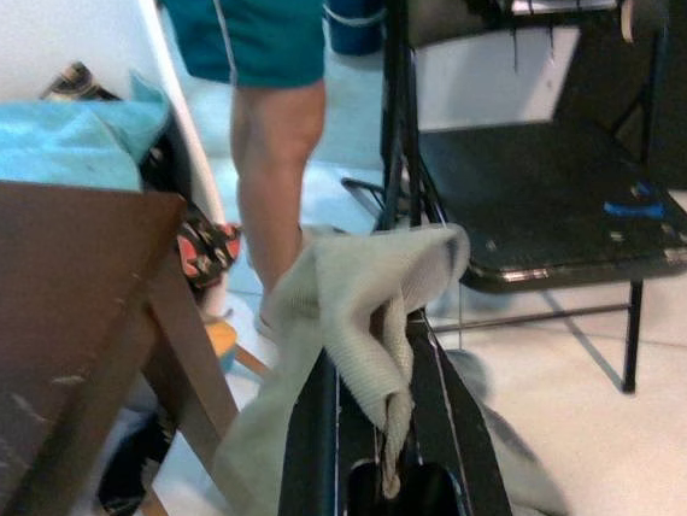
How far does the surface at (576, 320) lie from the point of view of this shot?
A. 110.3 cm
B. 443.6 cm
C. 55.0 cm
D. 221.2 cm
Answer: A. 110.3 cm
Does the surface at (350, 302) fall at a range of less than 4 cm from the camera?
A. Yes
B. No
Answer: B. No
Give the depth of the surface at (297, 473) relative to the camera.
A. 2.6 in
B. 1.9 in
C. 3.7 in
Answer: A. 2.6 in
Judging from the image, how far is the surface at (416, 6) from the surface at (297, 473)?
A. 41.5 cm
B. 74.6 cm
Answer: B. 74.6 cm
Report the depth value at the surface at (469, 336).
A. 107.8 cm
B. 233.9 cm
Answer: A. 107.8 cm
